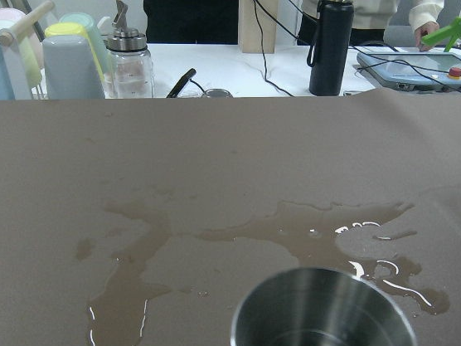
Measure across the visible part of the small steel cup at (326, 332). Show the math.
Real size ≈ 5.4 cm
Opposite edges: (231, 332), (413, 332)
Apparent size = 413 - 231 = 182 px
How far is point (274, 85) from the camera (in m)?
0.894
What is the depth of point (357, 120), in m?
0.499
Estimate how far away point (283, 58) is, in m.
1.074
